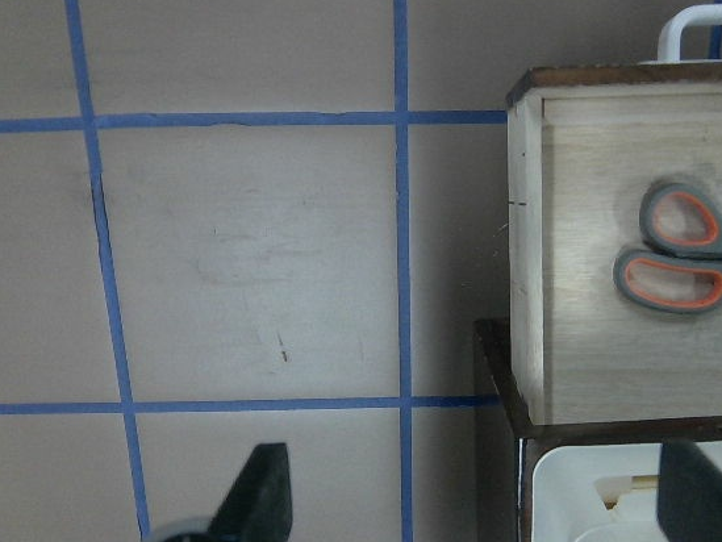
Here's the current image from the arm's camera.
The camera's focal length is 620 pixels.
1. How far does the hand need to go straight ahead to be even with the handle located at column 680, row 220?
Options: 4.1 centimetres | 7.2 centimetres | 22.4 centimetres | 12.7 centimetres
22.4 centimetres
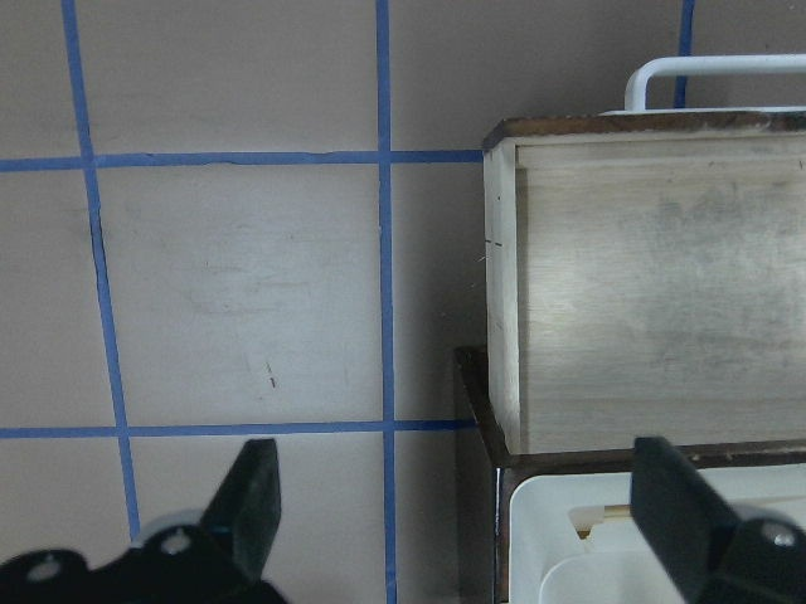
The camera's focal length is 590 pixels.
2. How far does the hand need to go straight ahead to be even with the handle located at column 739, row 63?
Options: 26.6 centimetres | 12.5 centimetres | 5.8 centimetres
26.6 centimetres
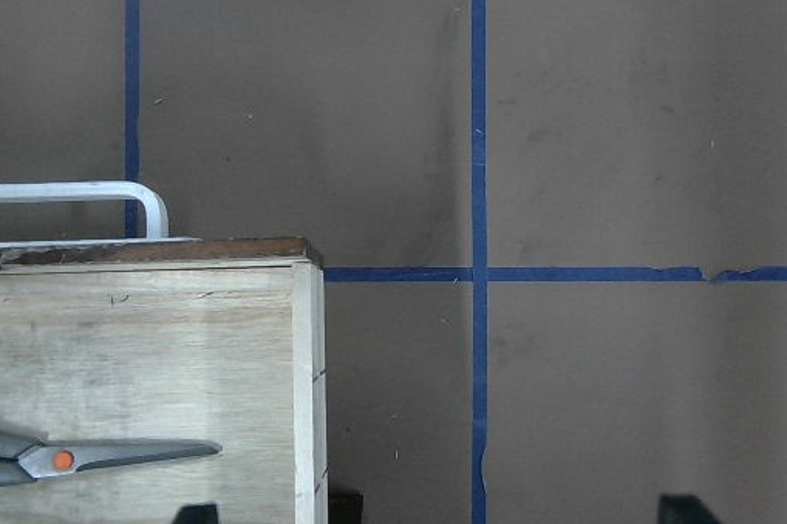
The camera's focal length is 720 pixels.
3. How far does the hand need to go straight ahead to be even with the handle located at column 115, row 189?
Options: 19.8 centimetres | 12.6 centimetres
19.8 centimetres
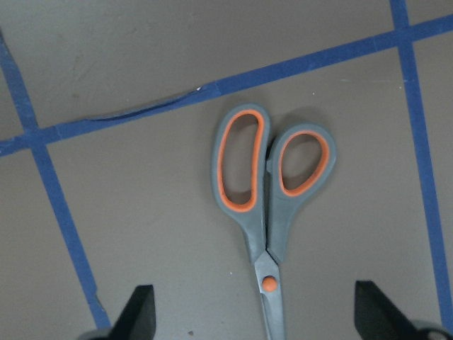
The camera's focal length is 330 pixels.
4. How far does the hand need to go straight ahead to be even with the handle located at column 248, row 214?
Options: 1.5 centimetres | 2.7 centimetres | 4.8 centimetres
4.8 centimetres
